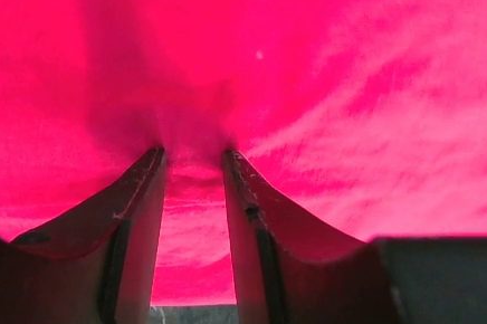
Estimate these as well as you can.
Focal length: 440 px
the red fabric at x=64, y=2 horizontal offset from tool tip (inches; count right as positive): -1.3
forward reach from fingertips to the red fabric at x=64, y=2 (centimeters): 1.5
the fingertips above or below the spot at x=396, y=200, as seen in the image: above
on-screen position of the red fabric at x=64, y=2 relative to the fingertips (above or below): above
